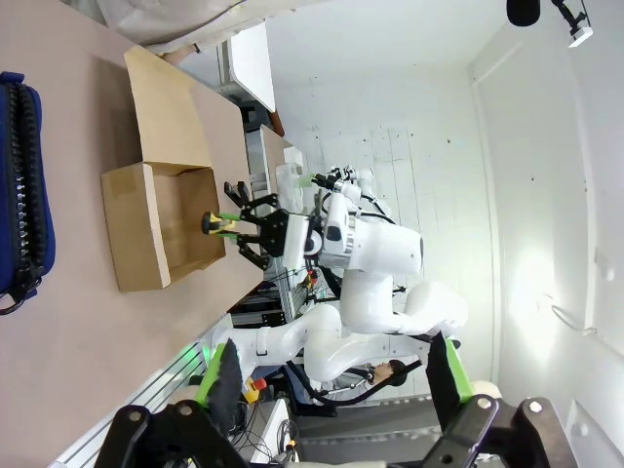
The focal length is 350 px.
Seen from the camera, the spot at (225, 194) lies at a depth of 0.945 meters.
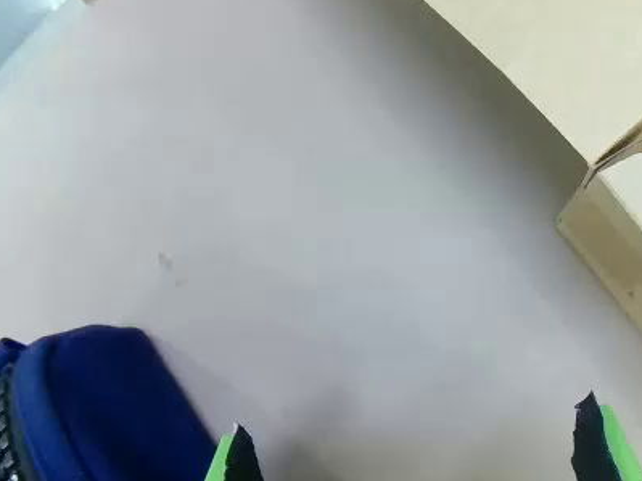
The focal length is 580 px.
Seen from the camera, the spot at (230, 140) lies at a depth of 0.275 meters.
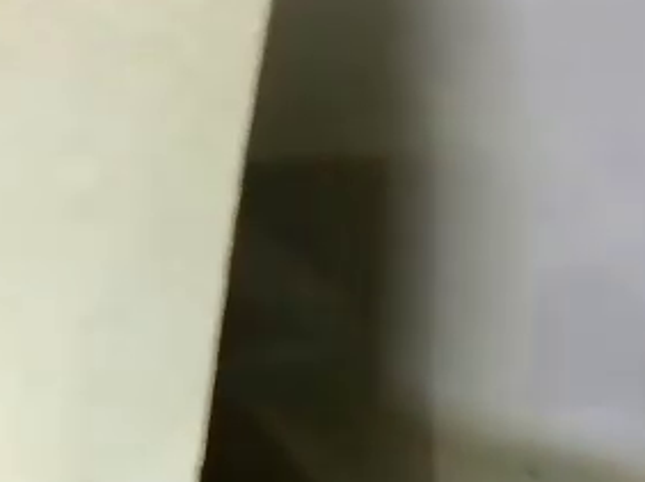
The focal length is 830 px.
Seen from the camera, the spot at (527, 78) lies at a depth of 0.174 meters.
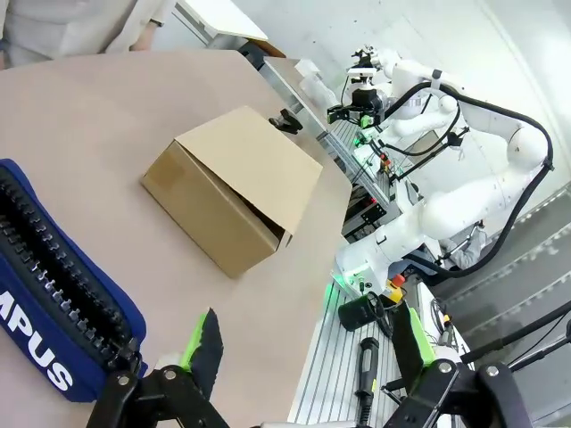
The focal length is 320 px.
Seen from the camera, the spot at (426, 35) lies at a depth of 2.572 meters.
